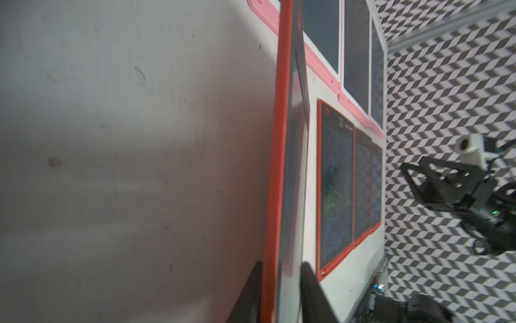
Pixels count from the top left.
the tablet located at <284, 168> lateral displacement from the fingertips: right by 0.3 in
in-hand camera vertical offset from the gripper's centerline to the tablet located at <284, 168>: up by 2.1 in
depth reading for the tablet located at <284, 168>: 2.9 in
